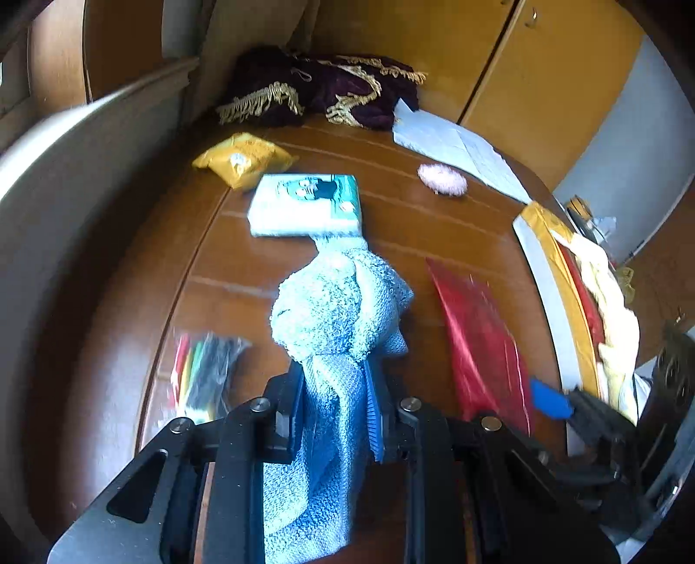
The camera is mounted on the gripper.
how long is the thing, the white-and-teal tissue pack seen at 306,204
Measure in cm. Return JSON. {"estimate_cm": 7.7}
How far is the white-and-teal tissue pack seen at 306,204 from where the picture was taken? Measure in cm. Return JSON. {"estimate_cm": 17.5}
